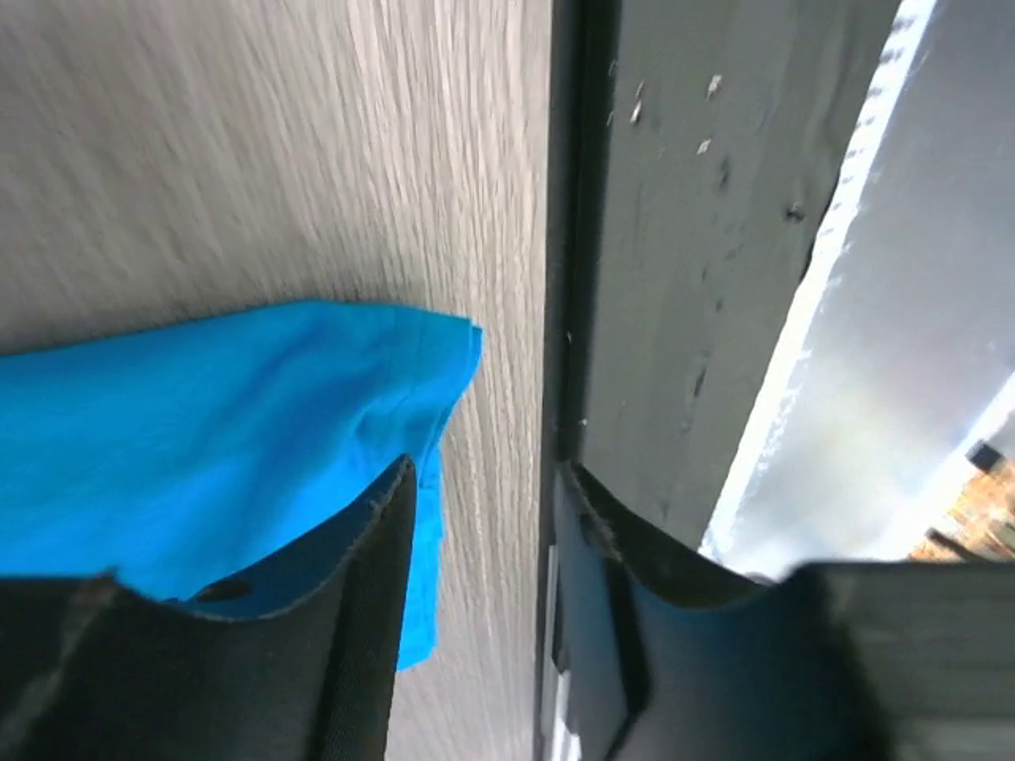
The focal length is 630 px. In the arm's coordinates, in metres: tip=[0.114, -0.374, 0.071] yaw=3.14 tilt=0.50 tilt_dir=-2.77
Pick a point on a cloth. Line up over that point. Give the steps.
Cloth: at (170, 455)
Where the gripper would land: (438, 377)
Error right in the picture ≈ -0.072 m
Error up in the picture ≈ -0.009 m
Picture right, in the arm's axes = (cos(yaw), sin(yaw)) = (cos(3.14), sin(3.14)) = (-1.000, 0.002)
Picture up, in the arm's axes = (-sin(yaw), cos(yaw)) = (-0.002, -1.000)
Move = error right × picture right + error up × picture up = -0.072 × (-1.000, 0.002) + (-0.009) × (-0.002, -1.000) = (0.072, 0.009) m
Goal = tip + move = (0.114, -0.374) + (0.072, 0.009) = (0.186, -0.365) m
Length of the move = √(0.072² + 0.009²) = 0.073 m
Lined up before the move (within 0.02 m)? 0.073 ≥ 0.02, so no
